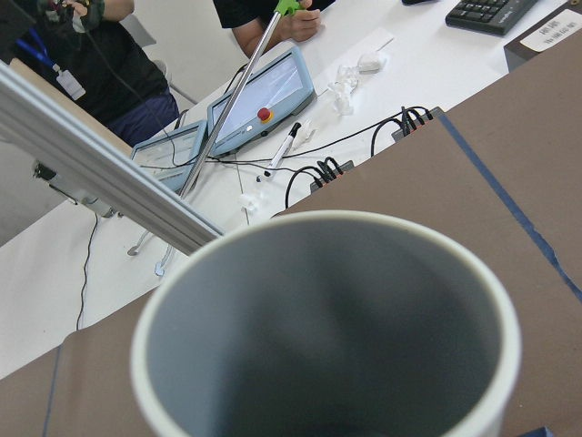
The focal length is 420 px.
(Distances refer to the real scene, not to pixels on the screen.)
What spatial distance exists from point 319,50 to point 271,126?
25.3cm

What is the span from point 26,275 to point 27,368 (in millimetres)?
556

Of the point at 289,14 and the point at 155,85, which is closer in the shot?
the point at 289,14

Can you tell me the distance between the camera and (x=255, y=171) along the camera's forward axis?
929 mm

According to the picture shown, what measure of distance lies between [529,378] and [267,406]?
0.336 meters

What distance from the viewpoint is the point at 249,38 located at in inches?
52.12

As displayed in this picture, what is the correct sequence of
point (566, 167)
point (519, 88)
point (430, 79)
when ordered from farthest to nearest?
point (430, 79) → point (519, 88) → point (566, 167)

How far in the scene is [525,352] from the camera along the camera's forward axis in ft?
1.299

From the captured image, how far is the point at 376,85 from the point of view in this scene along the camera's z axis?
2.848 feet

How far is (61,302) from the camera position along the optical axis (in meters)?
1.093

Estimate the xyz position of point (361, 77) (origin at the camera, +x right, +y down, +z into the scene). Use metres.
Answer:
(0.149, -0.300, 0.906)

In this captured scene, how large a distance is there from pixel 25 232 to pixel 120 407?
108.9 centimetres

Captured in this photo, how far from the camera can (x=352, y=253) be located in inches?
5.32

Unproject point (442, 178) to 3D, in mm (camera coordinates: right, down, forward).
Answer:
(195, -49, 545)

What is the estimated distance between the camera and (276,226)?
131mm

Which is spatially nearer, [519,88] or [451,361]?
[451,361]

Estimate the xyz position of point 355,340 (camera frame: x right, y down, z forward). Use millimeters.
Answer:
(23, 44, 152)

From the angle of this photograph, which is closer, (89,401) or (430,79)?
(89,401)

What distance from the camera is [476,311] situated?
0.110 metres

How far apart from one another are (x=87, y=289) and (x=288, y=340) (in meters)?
1.055

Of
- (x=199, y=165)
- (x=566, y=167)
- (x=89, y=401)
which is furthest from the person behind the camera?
(x=199, y=165)

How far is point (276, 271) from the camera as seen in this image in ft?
0.452

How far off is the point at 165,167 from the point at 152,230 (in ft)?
1.782
